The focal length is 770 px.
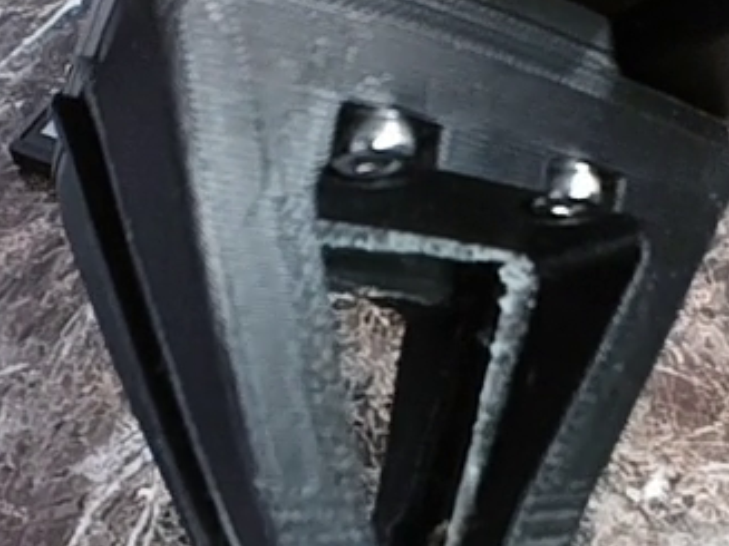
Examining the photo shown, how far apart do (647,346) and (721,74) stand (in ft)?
0.10

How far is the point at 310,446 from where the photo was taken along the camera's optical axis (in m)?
0.06

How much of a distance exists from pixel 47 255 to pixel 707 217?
1.024 feet

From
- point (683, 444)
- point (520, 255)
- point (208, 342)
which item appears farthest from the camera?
point (683, 444)

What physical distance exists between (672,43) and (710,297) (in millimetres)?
284

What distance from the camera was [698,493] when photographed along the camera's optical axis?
27.1cm

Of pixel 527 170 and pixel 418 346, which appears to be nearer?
pixel 527 170

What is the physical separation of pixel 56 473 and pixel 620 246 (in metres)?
0.26

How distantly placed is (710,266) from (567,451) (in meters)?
0.29

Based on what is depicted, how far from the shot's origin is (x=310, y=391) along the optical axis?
62 millimetres

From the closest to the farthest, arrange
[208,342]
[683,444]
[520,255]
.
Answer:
[208,342]
[520,255]
[683,444]

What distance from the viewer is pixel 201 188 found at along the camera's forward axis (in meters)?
0.06

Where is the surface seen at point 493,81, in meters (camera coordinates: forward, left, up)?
(0.067, -0.011, 0.017)

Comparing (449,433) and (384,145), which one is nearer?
(384,145)

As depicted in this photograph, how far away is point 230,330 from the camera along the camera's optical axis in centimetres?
5.9

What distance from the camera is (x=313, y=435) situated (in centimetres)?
6.3

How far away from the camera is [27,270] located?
32.9 cm

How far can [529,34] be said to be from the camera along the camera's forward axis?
69 millimetres

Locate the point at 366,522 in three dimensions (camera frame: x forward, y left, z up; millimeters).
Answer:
(65, 0, -22)

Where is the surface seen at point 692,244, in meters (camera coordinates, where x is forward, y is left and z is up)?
(0.080, -0.036, 0.004)

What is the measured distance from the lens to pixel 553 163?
0.07 metres

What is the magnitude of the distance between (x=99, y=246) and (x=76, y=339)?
9.84 inches

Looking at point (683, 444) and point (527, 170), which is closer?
point (527, 170)
